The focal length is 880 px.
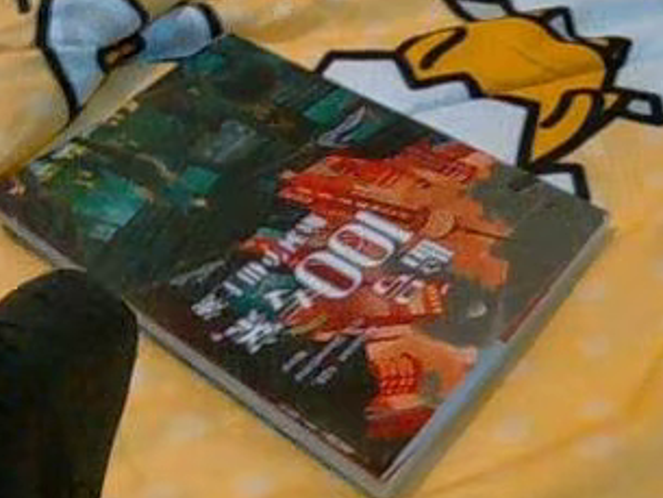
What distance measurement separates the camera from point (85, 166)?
35.9cm

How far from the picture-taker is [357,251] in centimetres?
32.0

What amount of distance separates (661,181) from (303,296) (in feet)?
0.485

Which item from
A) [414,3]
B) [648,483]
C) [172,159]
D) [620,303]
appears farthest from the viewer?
[414,3]

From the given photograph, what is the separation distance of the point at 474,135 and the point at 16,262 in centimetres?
18.8

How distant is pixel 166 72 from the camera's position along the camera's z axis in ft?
1.300

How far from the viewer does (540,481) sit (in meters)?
0.254

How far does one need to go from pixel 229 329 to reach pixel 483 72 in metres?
0.172

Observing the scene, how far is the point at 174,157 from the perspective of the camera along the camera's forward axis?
1.185ft

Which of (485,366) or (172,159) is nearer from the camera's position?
(485,366)

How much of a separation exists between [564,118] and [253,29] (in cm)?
15.7

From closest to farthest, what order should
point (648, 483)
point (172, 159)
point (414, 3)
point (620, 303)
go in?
1. point (648, 483)
2. point (620, 303)
3. point (172, 159)
4. point (414, 3)

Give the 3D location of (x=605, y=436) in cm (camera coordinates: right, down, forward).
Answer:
(8.3, 5.6, 26.2)

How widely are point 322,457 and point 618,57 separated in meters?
0.233

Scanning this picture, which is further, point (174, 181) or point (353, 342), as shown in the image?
point (174, 181)

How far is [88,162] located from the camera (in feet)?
1.181

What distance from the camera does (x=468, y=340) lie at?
11.34 inches

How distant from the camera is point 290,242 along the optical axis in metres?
0.325

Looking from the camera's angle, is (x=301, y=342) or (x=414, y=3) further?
(x=414, y=3)

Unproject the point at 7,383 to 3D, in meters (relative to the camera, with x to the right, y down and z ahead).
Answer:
(-0.027, 0.011, 0.075)

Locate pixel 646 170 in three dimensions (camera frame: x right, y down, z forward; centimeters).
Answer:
(12.4, -3.1, 34.1)

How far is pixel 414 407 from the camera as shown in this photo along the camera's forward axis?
271 mm

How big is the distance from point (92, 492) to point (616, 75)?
1.120 ft
